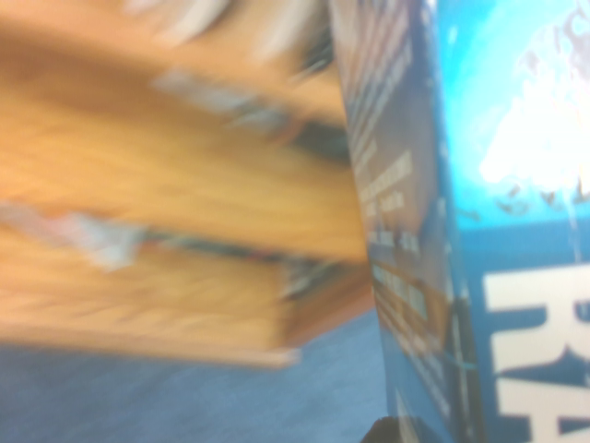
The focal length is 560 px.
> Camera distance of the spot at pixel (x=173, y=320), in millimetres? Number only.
1074
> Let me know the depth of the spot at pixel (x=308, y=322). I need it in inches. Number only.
43.6
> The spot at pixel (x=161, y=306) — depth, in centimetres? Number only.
107.5
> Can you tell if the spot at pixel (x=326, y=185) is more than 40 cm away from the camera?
Yes.
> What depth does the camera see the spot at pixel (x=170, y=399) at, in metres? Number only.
1.106
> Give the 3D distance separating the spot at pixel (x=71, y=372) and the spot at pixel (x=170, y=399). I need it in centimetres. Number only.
19.2
